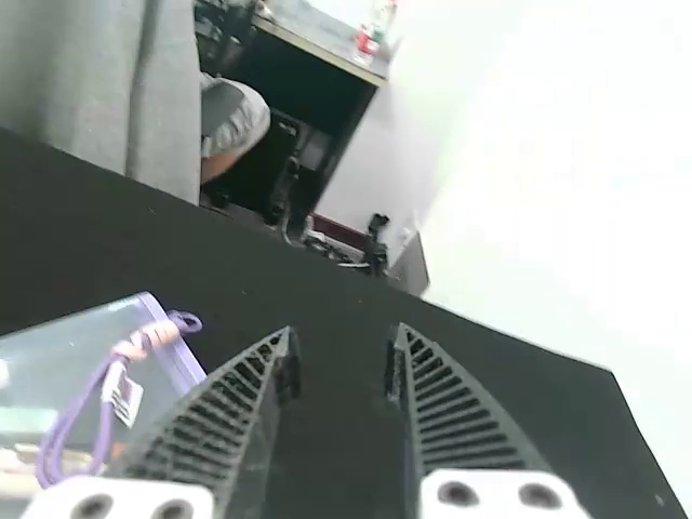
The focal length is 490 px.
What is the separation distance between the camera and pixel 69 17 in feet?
1.648

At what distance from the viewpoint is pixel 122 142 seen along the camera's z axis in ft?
1.824

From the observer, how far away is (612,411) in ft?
1.773

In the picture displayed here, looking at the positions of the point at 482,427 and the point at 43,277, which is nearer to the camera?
the point at 482,427

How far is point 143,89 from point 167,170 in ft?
0.306

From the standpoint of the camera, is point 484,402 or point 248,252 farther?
point 248,252

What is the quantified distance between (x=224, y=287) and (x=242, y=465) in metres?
0.351

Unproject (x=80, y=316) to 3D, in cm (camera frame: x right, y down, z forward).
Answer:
(-19.1, 3.9, 34.2)

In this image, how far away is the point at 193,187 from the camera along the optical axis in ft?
2.007

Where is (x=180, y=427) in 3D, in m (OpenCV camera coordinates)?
(-0.031, 0.030, 0.088)

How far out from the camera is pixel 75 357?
31.9 cm

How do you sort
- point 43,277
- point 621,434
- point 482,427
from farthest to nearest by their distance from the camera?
point 621,434
point 43,277
point 482,427

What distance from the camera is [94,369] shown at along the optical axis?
31.8cm

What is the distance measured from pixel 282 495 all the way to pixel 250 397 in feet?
0.811

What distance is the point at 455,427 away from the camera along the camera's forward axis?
0.093 metres

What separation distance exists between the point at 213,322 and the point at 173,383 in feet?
0.220

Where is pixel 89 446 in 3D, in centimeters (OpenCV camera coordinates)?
(-15.4, 10.8, 28.4)

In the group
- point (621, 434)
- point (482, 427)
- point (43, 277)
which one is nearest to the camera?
point (482, 427)

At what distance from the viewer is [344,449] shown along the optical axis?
35.7cm

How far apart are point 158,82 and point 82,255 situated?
266mm

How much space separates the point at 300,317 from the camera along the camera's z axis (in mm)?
434

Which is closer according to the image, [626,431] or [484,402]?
[484,402]

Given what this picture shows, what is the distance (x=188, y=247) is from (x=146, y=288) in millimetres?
65
